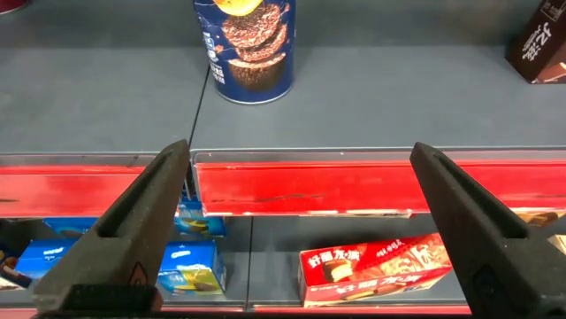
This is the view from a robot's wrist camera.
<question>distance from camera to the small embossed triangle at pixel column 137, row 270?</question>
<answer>Approx. 7.6 cm.</answer>
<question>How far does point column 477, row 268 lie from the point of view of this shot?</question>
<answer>Approx. 8.2 cm.</answer>
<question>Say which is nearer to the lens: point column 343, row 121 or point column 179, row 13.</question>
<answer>Point column 343, row 121.</answer>
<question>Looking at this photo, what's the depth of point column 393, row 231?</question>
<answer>Approx. 60.7 cm.</answer>
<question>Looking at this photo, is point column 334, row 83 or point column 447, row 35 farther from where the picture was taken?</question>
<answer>Point column 447, row 35.</answer>
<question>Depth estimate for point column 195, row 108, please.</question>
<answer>Approx. 23.8 cm.</answer>
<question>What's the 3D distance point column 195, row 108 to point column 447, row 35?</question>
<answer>Approx. 26.7 cm.</answer>
